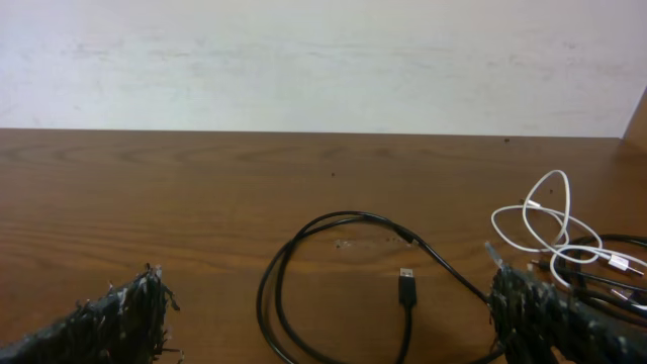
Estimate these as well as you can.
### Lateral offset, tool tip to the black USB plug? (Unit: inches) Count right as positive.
+3.2

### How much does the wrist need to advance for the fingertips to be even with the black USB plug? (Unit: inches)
6.7

